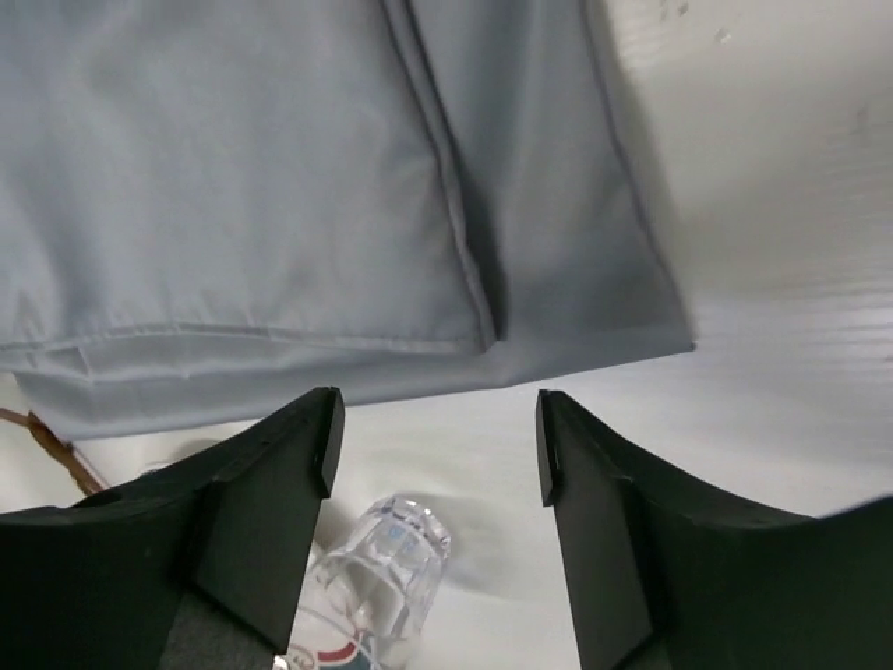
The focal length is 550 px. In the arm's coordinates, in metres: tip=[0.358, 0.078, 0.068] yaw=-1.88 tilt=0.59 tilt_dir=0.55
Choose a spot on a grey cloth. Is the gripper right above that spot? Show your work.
Grey cloth: pixel (268, 201)
Going straight down, the gripper lands at: (509, 324)
Gap right in the picture ≈ -0.098 m
Gap up in the picture ≈ 0.033 m
Picture right, in the arm's axes = (cos(yaw), sin(yaw)) = (cos(-1.88), sin(-1.88)) = (-0.304, -0.953)
Picture up, in the arm's axes = (-sin(yaw), cos(yaw)) = (0.953, -0.304)
Move = gap right * picture right + gap up * picture up = -0.098 * (-0.304, -0.953) + 0.033 * (0.953, -0.304) = (0.061, 0.083) m
Goal = tip + move = (0.358, 0.078) + (0.061, 0.083) = (0.419, 0.161) m
Length of the move = sqrt(0.061^2 + 0.083^2) = 0.103 m
Lined up (within 0.02 m)? 0.103 >= 0.02, so no
